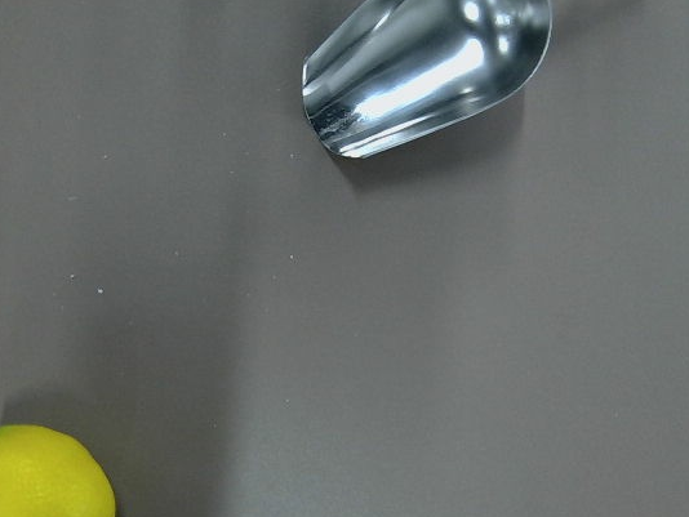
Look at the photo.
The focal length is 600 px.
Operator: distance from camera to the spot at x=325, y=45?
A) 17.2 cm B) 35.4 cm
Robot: B) 35.4 cm
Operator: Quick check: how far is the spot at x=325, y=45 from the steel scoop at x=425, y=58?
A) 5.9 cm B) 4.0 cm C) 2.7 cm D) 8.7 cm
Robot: A) 5.9 cm
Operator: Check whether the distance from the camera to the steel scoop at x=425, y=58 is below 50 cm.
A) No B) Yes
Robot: B) Yes
